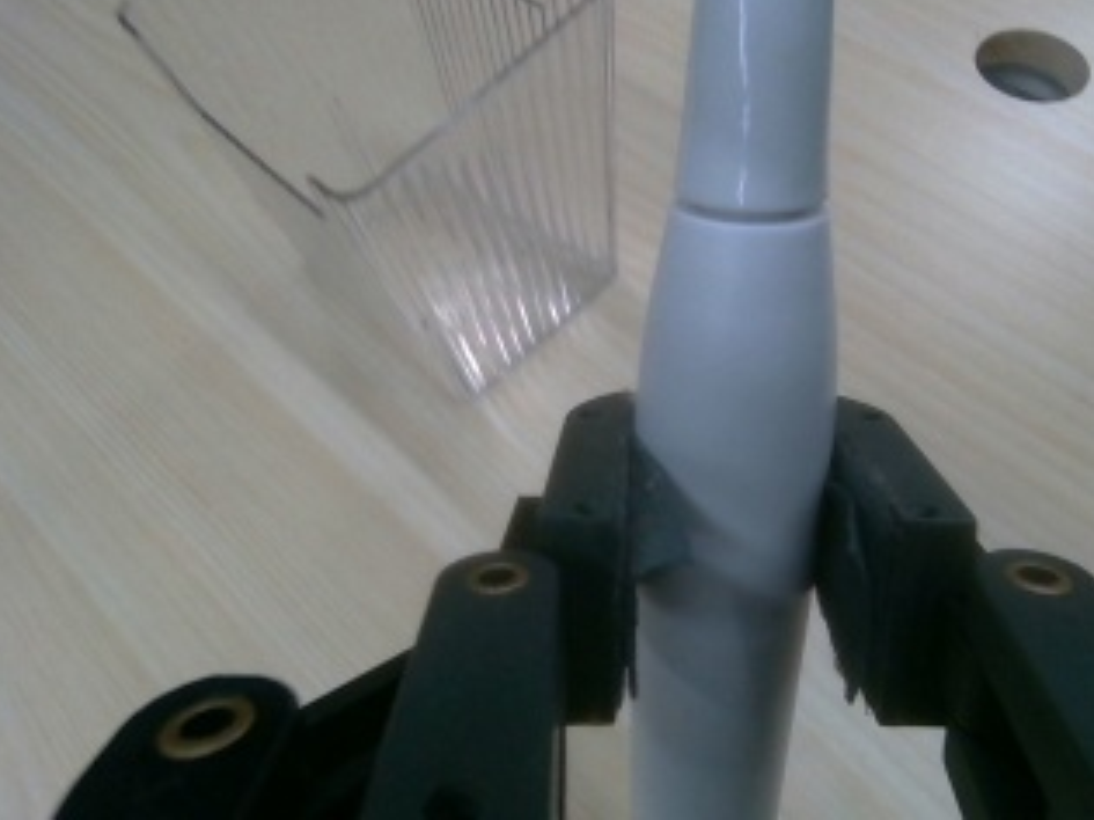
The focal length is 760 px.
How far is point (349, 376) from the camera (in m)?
0.268
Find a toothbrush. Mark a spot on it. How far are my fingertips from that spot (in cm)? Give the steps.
Where the fingertips would meet: pixel (710, 460), depth ≈ 11.2 cm
Toothbrush: pixel (738, 373), depth ≈ 8.2 cm
Ahead = object depth − fingertip depth = 8.2 − 11.2 = -3.0 cm
Right of the fingertips ≈ 0.1 cm
Down from the fingertips ≈ -1.2 cm
Total distance = √(ahead² + right² + down²) = √((-3.0)² + 0.1² + (-1.2)²) = 3.2 cm
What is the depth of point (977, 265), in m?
0.286
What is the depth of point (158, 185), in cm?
31.2
